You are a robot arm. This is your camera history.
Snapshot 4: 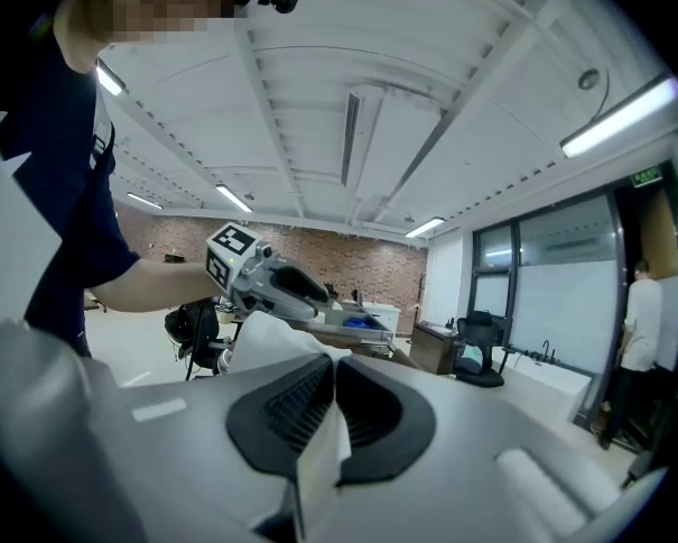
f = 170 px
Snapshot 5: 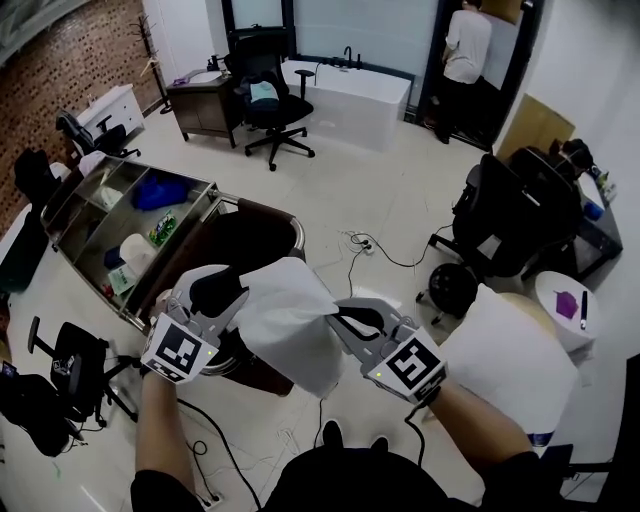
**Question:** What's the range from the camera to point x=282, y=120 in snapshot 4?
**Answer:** 1.46 m

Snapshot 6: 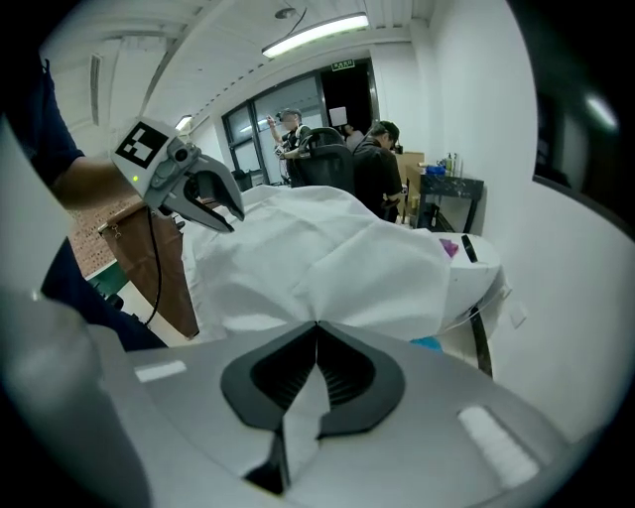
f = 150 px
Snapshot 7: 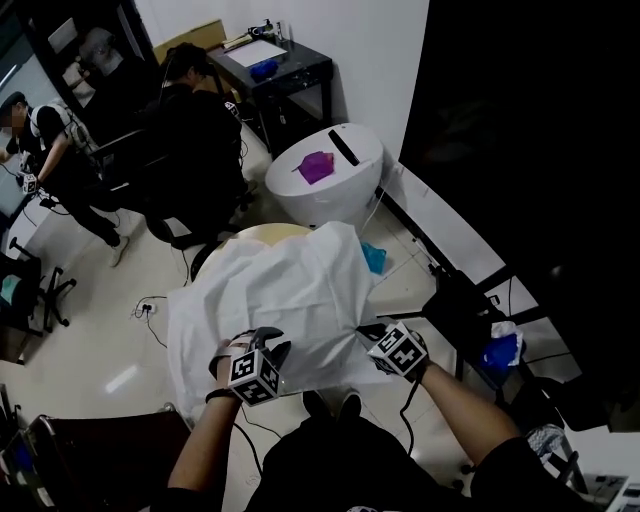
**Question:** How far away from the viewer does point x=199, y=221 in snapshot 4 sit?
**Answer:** 3.84 m

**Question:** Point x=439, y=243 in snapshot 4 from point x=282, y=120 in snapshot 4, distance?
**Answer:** 3.93 m

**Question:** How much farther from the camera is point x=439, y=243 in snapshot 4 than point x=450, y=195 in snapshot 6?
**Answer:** 2.86 m

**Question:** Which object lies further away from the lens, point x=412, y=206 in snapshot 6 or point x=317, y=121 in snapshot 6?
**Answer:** Point x=317, y=121 in snapshot 6

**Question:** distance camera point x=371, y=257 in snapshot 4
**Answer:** 4.14 m

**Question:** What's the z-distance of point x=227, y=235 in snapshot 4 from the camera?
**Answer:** 0.23 m

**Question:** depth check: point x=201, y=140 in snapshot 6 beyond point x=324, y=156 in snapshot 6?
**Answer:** Yes

